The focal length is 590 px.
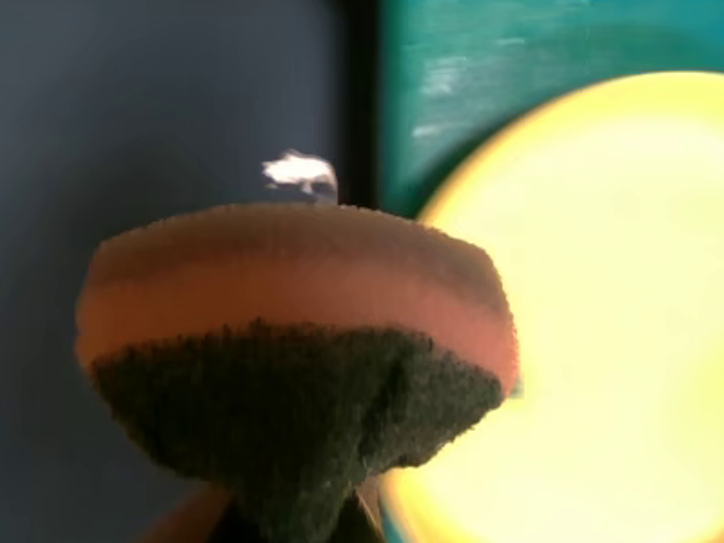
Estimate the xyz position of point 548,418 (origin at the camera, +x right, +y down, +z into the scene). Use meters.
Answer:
(0.065, 0.052, 0.216)

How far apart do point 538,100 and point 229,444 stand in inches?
6.71

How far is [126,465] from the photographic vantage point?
186 mm

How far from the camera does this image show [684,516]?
0.235 meters

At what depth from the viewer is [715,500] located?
0.773ft

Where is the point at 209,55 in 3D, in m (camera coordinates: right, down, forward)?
(-0.046, -0.065, 0.175)

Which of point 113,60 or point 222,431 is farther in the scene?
point 113,60

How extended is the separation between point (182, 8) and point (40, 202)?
7.3cm

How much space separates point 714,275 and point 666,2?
0.305ft

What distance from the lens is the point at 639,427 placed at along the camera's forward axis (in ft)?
0.736

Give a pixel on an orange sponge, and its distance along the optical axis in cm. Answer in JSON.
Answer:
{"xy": [293, 349], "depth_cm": 6.4}

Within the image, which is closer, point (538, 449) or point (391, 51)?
point (391, 51)

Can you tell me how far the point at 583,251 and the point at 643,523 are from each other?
10.9 cm

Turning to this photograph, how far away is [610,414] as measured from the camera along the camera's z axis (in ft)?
0.725

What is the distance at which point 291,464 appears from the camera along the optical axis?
2.60 inches

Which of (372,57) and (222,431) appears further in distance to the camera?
(372,57)

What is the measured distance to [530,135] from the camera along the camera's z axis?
196mm

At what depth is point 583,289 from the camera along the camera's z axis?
0.692ft
